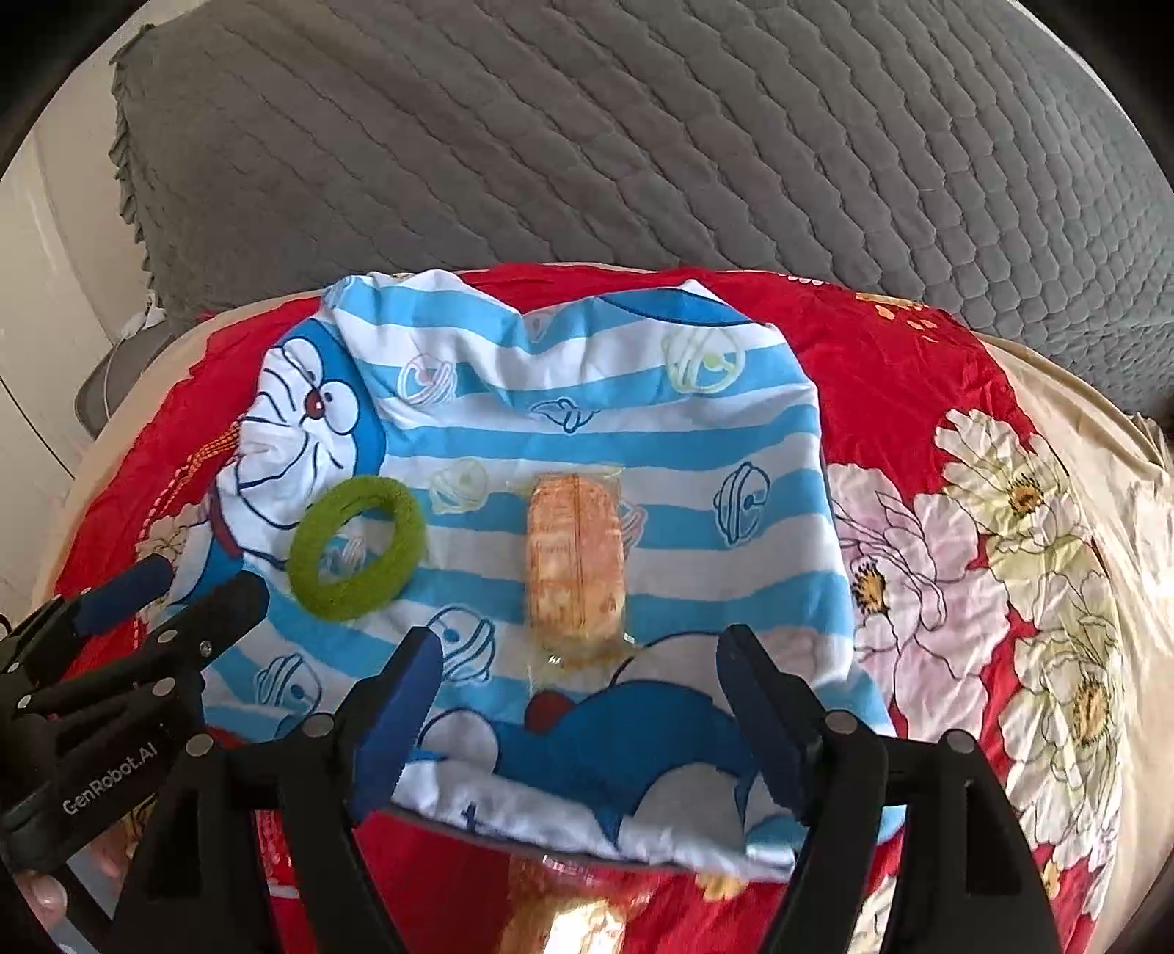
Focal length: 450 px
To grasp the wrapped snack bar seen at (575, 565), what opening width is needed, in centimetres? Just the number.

3.8

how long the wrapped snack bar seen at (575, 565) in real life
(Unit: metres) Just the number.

0.085

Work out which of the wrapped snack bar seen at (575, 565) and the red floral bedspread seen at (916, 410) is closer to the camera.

wrapped snack bar

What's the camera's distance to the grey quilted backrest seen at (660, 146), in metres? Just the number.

0.317

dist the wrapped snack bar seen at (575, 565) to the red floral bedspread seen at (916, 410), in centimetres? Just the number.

24.6

